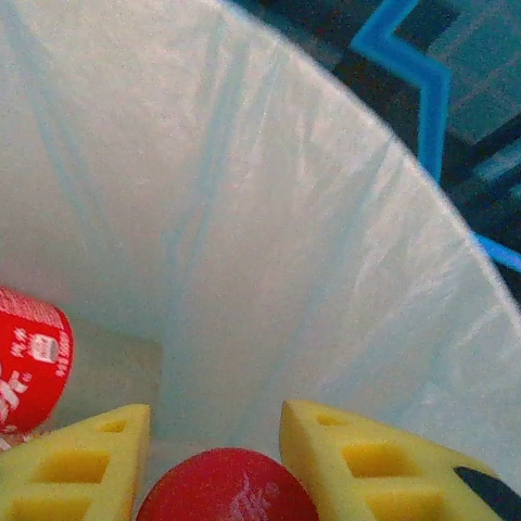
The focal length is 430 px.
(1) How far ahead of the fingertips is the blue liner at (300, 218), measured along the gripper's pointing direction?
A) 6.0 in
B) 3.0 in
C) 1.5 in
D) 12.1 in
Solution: B
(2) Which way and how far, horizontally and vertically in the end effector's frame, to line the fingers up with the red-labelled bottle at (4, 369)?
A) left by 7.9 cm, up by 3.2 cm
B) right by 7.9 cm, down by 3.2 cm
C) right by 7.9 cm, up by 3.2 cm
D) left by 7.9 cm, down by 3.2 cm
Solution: D
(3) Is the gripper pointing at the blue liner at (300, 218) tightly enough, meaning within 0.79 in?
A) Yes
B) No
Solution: B
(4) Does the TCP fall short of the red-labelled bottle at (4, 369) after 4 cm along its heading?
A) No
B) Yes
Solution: B
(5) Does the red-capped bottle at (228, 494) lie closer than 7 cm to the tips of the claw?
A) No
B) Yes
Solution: B
